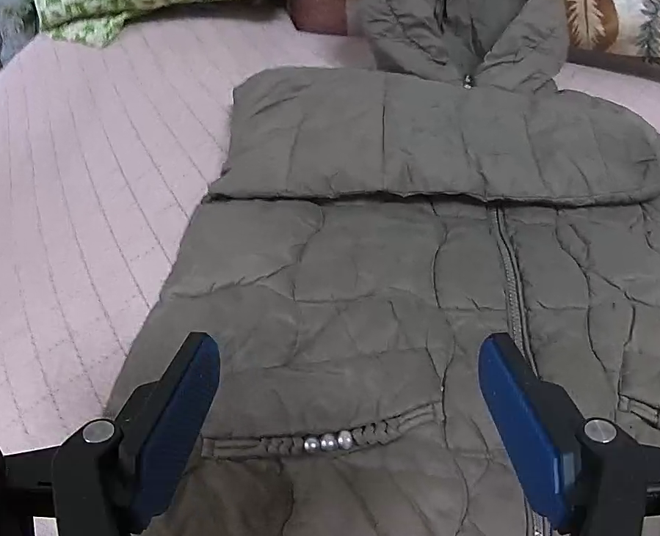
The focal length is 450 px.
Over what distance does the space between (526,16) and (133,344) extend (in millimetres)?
533

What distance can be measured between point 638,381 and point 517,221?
166 mm

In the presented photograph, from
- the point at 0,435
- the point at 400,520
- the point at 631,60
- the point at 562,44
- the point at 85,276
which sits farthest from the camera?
the point at 631,60

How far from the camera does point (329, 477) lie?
0.747 feet

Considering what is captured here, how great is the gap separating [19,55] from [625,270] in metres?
0.959

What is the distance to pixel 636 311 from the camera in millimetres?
276

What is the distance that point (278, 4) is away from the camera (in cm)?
67.0

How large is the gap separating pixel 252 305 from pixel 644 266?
1.001 feet

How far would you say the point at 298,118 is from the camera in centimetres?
36.4

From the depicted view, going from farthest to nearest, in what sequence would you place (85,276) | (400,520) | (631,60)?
(631,60) > (85,276) > (400,520)

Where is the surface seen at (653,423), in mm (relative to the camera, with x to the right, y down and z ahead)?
(204, 107, 223)

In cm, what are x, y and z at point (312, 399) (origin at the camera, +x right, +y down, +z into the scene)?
(-1.0, 7.5, 25.0)

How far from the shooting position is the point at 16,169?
0.434 metres

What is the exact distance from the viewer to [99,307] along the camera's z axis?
32.4 cm

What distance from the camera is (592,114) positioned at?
0.392 metres

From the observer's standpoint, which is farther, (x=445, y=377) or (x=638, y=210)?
(x=638, y=210)

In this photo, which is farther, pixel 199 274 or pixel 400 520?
pixel 199 274

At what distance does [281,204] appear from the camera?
348 millimetres

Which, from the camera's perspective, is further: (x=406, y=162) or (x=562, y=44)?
(x=562, y=44)

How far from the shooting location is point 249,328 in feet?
0.927

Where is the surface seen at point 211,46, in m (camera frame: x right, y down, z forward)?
(-0.174, -0.314, 0.579)

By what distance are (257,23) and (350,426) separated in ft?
2.038

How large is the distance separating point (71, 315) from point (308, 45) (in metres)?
0.495
